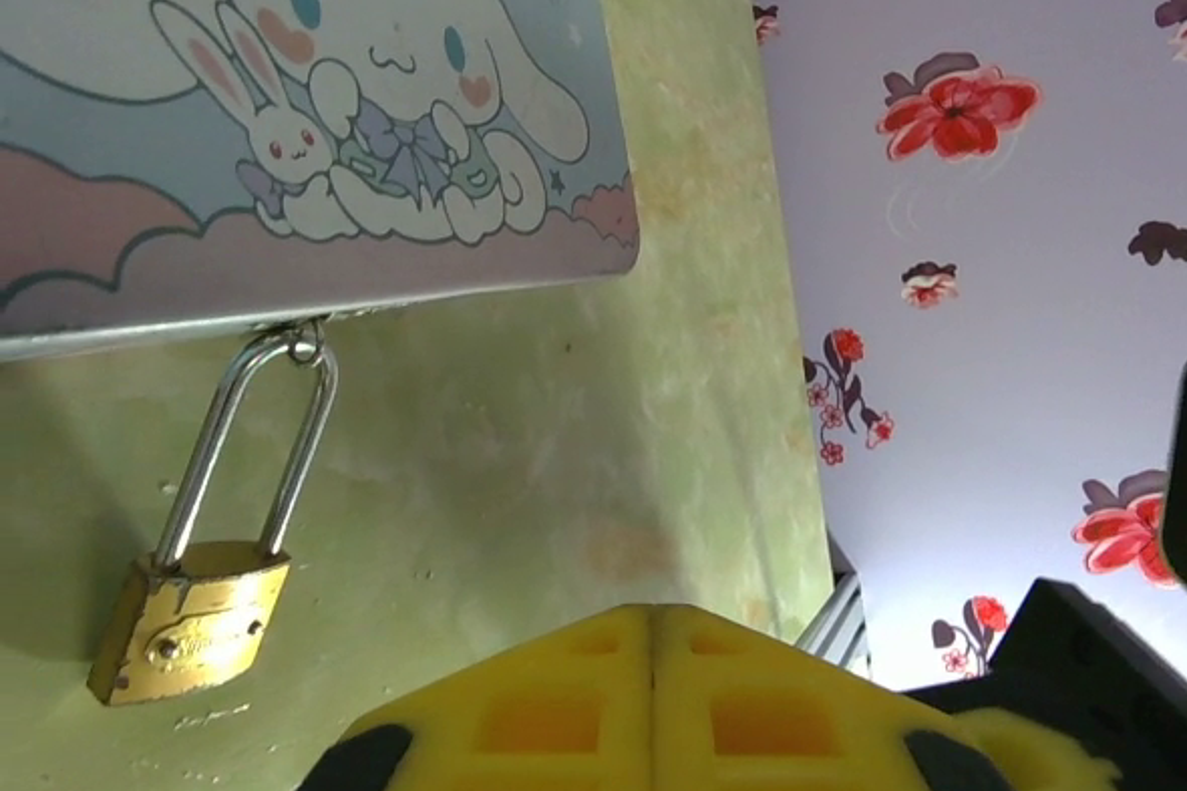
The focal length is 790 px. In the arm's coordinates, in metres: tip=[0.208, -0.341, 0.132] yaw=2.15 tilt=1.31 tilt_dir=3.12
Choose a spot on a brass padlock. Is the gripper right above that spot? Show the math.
Brass padlock: pixel (194, 610)
Going straight down, the gripper lands at: (131, 614)
Gap right in the image ≈ 0.011 m
Gap up in the image ≈ 0.001 m
Image right, in the arm's axes = (cos(yaw), sin(yaw)) = (cos(2.15), sin(2.15)) = (-0.547, 0.837)
Image up, in the arm's axes = (-sin(yaw), cos(yaw)) = (-0.837, -0.547)
Move = gap right * image right + gap up * image up = 0.011 * (-0.547, 0.837) + 0.001 * (-0.837, -0.547) = (-0.007, 0.009) m
Target = tip + move = (0.208, -0.341) + (-0.007, 0.009) = (0.201, -0.332) m
Distance to move = sqrt((-0.007)^2 + 0.009^2) = 0.011 m
Lined up (within 0.02 m)? 0.011 < 0.02, so yes
